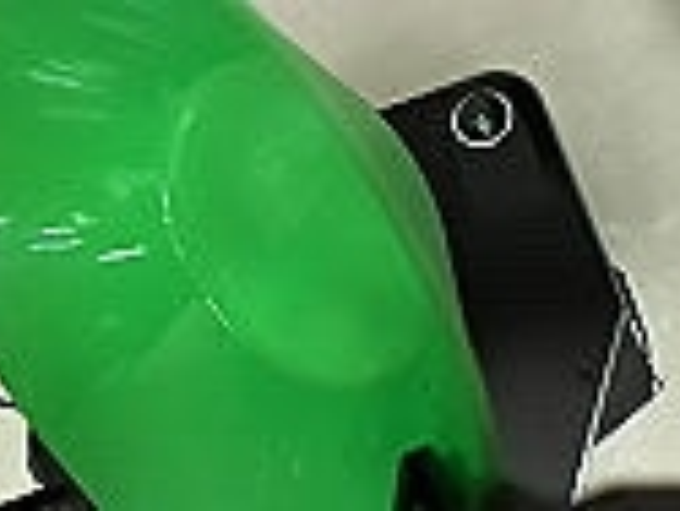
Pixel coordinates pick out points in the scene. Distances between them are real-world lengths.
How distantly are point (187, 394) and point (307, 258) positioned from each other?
7.4 centimetres

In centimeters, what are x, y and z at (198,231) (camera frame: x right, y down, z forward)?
(-5.6, -1.0, 19.8)

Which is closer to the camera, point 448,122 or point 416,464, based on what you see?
point 416,464

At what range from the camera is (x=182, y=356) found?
20.0 cm

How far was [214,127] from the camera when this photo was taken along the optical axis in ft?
0.61

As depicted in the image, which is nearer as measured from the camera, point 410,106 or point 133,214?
point 133,214

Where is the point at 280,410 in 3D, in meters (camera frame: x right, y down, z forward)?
(-0.023, 0.061, 0.193)

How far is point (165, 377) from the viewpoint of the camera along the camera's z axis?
197mm

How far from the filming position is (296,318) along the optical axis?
0.19 meters

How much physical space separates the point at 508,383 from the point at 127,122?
32.5 centimetres

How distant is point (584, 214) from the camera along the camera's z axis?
1.302ft

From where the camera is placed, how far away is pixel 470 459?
0.334ft

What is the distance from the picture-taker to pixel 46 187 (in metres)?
0.20

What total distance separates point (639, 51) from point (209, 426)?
2.571 ft

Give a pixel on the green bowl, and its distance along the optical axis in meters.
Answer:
(193, 274), 0.202 meters

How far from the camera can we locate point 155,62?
0.18m

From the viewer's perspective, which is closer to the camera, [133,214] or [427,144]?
[133,214]

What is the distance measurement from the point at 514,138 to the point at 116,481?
15.30 inches
